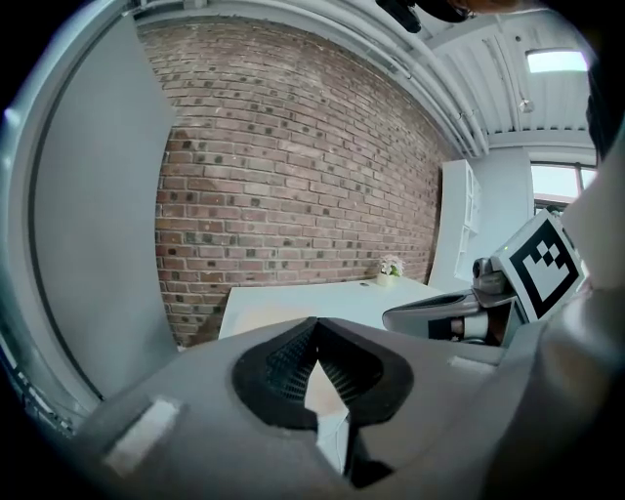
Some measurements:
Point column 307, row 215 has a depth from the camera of 73.2 centimetres.
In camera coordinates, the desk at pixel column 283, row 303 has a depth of 58.8 centimetres.
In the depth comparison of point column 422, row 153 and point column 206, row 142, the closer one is point column 206, row 142.
